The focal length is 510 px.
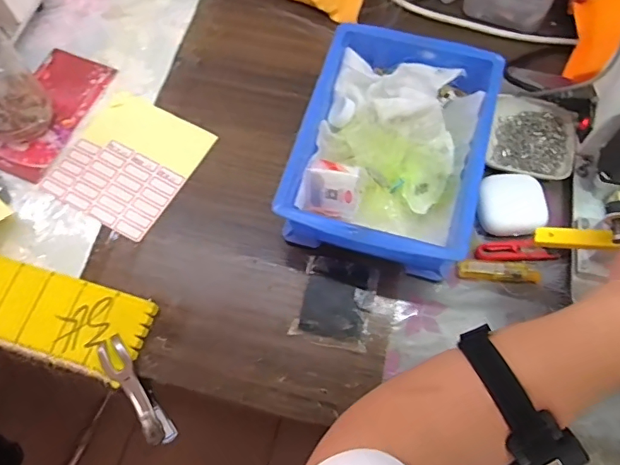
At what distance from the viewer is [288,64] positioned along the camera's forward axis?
622 mm

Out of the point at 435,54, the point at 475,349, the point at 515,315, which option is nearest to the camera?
the point at 475,349

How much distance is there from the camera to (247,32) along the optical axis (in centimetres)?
64.8

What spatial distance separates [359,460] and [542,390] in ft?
0.409

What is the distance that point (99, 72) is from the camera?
62.1 cm

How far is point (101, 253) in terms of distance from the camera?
52.7 cm

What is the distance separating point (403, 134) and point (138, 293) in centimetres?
31.3

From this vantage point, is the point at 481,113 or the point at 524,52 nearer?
the point at 481,113

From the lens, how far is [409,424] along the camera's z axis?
30.4cm

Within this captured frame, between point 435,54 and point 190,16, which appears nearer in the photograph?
point 435,54

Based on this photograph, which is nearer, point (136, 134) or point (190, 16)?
point (136, 134)

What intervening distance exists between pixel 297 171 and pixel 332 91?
0.112 meters

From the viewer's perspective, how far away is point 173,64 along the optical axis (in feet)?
2.053

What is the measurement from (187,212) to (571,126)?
0.422 metres

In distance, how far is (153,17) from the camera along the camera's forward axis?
658 millimetres

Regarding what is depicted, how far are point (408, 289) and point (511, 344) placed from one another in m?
0.174

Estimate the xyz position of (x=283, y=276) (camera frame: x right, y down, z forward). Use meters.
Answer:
(-0.026, 0.044, 0.512)

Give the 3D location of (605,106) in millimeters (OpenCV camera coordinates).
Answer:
(290, -124, 496)

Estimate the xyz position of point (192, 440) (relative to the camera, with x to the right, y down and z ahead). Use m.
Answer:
(-0.284, 0.502, 1.219)

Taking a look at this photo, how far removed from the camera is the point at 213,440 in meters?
1.241

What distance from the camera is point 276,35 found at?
0.644 meters

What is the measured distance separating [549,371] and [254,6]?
1.848 ft

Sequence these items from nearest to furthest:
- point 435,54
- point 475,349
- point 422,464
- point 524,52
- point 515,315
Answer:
point 422,464, point 475,349, point 515,315, point 435,54, point 524,52
